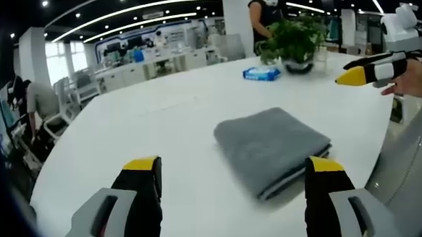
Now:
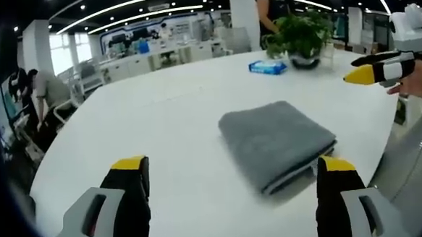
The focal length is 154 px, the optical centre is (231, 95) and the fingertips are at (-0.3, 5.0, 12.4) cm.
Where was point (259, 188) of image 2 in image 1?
[255, 194]
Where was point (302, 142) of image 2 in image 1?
[297, 148]
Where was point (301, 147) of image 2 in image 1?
[295, 153]
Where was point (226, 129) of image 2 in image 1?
[221, 137]
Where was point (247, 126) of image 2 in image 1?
[241, 134]
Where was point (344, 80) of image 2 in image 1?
[336, 82]
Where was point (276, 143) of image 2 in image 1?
[270, 149]
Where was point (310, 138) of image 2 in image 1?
[305, 143]
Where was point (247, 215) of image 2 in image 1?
[244, 221]
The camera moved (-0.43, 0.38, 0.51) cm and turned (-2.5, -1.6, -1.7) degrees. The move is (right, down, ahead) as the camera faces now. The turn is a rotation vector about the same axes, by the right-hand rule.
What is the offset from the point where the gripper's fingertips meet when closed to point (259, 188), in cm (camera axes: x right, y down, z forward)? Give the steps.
Match in image 1: (255, 194)
Lens distortion: too large to triangulate
Depth: about 18.0 cm
Right of the camera: about 3.8 cm
Down from the camera: about 12.7 cm
Offset = (right, down, depth) - fingertips = (3.8, 12.7, 18.0) - (-0.3, 5.0, 12.4) = (4.1, 7.7, 5.6) cm
Would the fingertips close on that exact spot? no
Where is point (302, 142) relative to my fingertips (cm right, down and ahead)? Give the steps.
Match in image 1: (297, 148)
Lens distortion: too large to triangulate
Depth: about 22.3 cm
Right of the camera: about 11.6 cm
Down from the camera: about 7.8 cm
Offset = (right, down, depth) - fingertips = (11.6, 7.8, 22.3) - (-0.3, 5.0, 12.4) = (11.9, 2.8, 9.9) cm
Would the fingertips close on that exact spot? no
